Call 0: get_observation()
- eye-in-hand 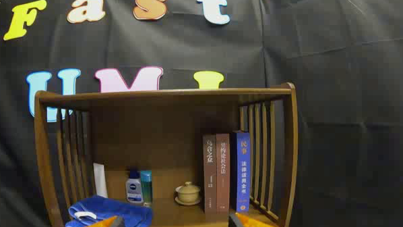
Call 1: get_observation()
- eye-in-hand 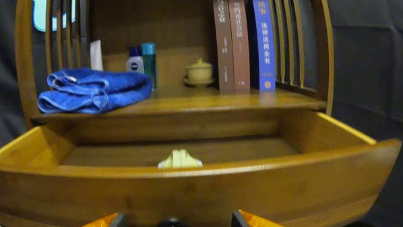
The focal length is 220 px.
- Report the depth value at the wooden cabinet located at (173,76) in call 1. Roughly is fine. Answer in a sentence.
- It's about 0.66 m away.
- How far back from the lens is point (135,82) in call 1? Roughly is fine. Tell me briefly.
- Depth: 0.41 m.
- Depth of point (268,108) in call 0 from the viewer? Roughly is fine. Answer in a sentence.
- It's roughly 0.65 m from the lens.
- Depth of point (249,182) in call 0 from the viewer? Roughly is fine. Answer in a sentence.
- The depth is 0.60 m.
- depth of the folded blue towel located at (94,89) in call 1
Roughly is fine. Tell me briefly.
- Depth: 0.34 m.
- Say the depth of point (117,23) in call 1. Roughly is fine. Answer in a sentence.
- It's about 0.60 m away.
